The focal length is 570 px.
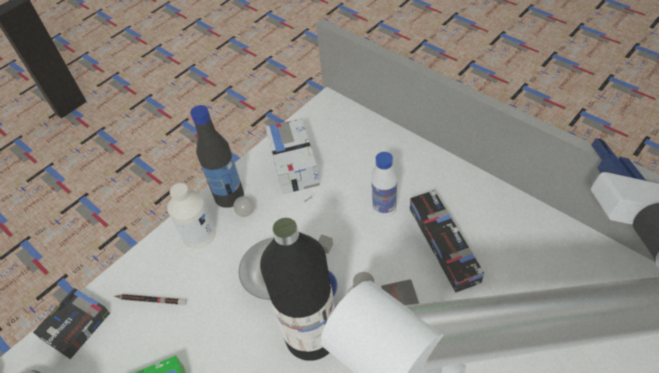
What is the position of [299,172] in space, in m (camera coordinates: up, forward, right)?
(0.026, 1.072, -0.057)

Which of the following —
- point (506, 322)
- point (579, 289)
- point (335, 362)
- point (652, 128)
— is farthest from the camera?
point (652, 128)

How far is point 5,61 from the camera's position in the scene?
253.5 centimetres

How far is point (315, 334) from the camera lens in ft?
2.71

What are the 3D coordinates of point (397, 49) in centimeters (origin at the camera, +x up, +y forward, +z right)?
(57.4, 237.1, 28.4)

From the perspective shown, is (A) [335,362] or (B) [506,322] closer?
(B) [506,322]

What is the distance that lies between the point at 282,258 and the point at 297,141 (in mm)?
446

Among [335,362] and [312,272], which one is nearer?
[312,272]

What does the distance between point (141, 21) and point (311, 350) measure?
2.22 m

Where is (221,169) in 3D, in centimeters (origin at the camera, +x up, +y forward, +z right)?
(3.1, 101.4, -19.3)

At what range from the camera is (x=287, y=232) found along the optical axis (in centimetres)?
67.7

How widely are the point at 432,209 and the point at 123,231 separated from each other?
4.082 ft

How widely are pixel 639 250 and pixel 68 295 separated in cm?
97.8

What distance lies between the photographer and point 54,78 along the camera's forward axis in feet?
7.07

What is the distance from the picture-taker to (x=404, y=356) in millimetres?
474

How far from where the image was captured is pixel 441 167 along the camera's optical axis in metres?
1.12

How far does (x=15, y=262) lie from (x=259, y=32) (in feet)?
4.44

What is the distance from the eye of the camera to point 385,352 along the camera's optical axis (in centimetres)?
48.1

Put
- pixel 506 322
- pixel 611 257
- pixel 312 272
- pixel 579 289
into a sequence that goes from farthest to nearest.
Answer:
pixel 611 257 → pixel 312 272 → pixel 579 289 → pixel 506 322

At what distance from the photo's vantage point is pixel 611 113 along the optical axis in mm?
2050

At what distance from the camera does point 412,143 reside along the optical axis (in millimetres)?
1167

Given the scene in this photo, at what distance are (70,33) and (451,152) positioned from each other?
85.69 inches

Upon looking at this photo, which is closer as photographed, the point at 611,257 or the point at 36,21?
the point at 611,257
